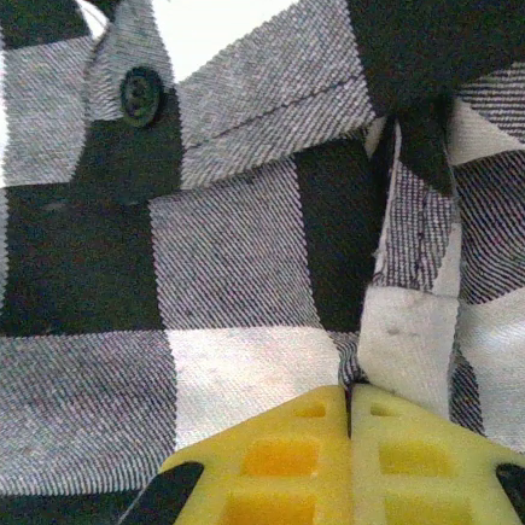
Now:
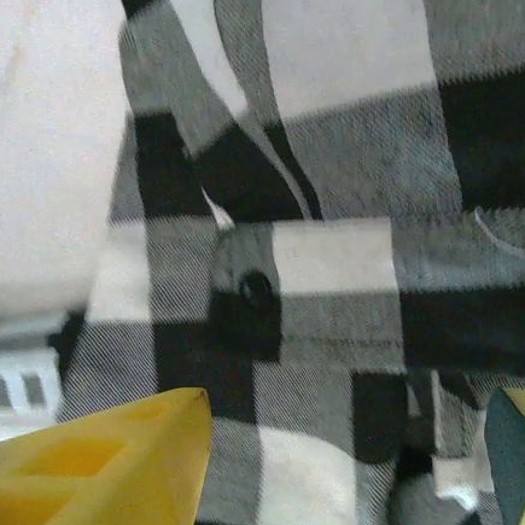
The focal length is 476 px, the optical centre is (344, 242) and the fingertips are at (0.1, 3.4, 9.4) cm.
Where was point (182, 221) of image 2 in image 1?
[54, 47]
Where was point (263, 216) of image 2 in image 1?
out of view
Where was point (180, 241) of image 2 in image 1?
[50, 74]
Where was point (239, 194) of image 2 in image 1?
out of view
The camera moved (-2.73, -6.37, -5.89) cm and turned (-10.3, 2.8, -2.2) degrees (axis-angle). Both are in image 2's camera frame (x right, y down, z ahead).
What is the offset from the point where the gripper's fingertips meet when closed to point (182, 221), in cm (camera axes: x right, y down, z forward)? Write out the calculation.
In image 1: (54, 47)
Lens distortion: small
With the camera's turn undone = (54, 47) rotated by (10.3, -2.8, 2.2) degrees = (-1, -85)
Disparity in y = -85 - 221 = -306 px
Pixels from centre = -85 - 242 = -327 px
Depth = (focal length * move down - pixels from centre * move ahead) / disparity = (476 * (-6.37) - (-327) * (-5.89)) / (-306) = (-3032.12 - 1926.03) / (-306) = -4958.15 / (-306) = 16.2 cm
Right of the camera = (x - centre x) * depth / focal length = (182 - 344) * 16.2 / 476 = -5.5 cm
Down from the camera = (y - centre y) * depth / focal length = (221 - 242) * 16.2 / 476 = -0.7 cm
From the fingertips = (right, down, depth) - fingertips = (-5.5, -0.7, 16.2) - (0.1, 3.4, 9.4) = (-5.6, -4.1, 6.8) cm
Between the fingers? no
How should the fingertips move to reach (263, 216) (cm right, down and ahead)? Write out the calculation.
In image 1: out of view, so can't triangulate
Depth by eye: about 14.3 cm
Right of the camera = (x - centre x) * depth / focal length = (263 - 344) * 14.3 / 476 = -2.4 cm
Down from the camera = (y - centre y) * depth / focal length = (216 - 242) * 14.3 / 476 = -0.8 cm
From the fingertips = (right, down, depth) - fingertips = (-2.4, -0.8, 14.3) - (0.1, 3.4, 9.4) = (-2.5, -4.2, 4.9) cm
Between the fingers? no
